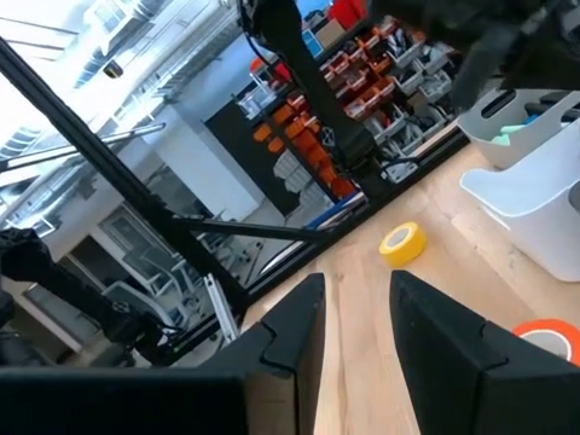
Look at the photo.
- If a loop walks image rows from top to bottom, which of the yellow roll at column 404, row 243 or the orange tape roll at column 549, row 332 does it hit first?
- The yellow roll.
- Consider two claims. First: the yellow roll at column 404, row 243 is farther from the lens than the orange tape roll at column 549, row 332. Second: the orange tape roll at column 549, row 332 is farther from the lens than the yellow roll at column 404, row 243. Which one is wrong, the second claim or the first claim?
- The second claim.
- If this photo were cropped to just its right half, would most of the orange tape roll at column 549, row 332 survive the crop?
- Yes.
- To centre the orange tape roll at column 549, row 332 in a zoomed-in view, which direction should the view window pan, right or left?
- Right.
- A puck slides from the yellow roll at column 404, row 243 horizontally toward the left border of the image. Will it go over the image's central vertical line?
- Yes.
